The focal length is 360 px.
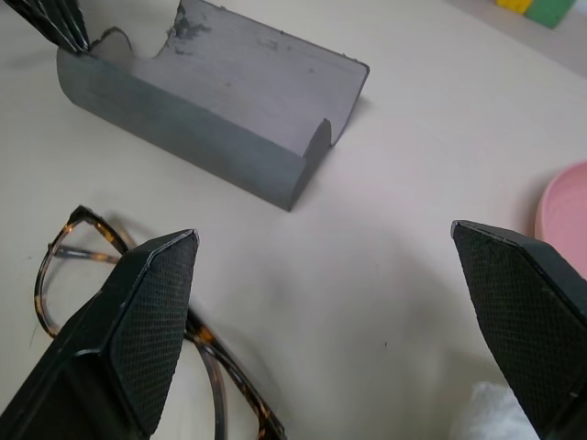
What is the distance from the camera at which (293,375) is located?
14.7cm

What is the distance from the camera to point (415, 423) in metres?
0.141

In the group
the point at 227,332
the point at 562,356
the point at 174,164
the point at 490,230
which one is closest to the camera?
the point at 562,356

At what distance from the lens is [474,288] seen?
0.090 metres

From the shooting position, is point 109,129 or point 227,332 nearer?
point 227,332

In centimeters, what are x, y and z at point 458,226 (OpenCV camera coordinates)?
(4.6, 0.2, 9.9)

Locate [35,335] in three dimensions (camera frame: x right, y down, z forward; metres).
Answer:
(-0.100, 0.046, 0.142)

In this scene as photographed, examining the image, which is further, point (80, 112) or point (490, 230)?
point (80, 112)

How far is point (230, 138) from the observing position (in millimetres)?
183

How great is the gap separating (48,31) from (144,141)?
7.1 cm

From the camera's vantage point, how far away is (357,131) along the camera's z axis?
0.812 ft

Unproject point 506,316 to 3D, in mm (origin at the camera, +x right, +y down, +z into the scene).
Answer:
(46, 21, 76)

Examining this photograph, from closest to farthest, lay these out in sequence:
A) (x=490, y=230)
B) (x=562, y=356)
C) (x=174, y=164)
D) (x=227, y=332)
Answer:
(x=562, y=356) < (x=490, y=230) < (x=227, y=332) < (x=174, y=164)

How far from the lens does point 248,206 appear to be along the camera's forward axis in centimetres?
19.5

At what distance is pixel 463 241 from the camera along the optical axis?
0.314ft

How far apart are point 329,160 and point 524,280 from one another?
0.164 metres

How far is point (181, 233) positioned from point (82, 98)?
0.518ft

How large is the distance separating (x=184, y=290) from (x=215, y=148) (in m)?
0.112

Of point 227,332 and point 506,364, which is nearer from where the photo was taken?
point 506,364

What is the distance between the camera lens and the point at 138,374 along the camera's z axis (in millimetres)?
64

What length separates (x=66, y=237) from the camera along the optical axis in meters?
0.168

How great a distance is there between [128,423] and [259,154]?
139 millimetres
